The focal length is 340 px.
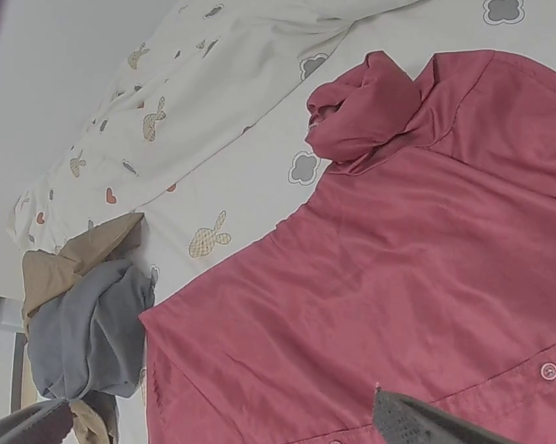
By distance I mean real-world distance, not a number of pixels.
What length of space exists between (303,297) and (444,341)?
0.473 ft

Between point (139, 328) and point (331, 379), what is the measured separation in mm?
358

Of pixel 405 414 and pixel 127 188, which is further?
pixel 127 188

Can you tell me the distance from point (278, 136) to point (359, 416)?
1.143 ft

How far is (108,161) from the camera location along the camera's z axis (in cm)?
75.3

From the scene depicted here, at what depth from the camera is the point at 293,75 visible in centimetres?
46.0

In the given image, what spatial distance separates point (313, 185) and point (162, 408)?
1.202 ft

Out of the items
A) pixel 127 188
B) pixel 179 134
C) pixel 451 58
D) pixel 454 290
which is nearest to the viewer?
pixel 454 290

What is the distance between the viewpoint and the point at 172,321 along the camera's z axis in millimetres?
463

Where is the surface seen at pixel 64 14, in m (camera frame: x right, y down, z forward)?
(-0.549, -0.567, 0.717)

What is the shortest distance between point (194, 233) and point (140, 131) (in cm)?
25.7

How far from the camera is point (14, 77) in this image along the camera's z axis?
79.7 cm

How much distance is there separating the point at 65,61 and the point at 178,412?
96.9cm

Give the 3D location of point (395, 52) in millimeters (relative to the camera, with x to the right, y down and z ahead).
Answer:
(140, -195, 370)

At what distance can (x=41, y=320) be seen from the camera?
50.8 cm

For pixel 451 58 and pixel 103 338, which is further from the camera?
pixel 103 338

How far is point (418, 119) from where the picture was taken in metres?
0.307

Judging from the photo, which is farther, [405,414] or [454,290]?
[454,290]

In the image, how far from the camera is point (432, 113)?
30.0 centimetres

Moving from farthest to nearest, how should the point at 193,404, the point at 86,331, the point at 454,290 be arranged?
the point at 86,331 > the point at 193,404 > the point at 454,290

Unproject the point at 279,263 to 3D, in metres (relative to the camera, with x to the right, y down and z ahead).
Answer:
(0.002, 0.046, 0.374)

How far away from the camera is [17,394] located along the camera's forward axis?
85.69 inches

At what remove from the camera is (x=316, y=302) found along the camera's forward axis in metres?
0.335
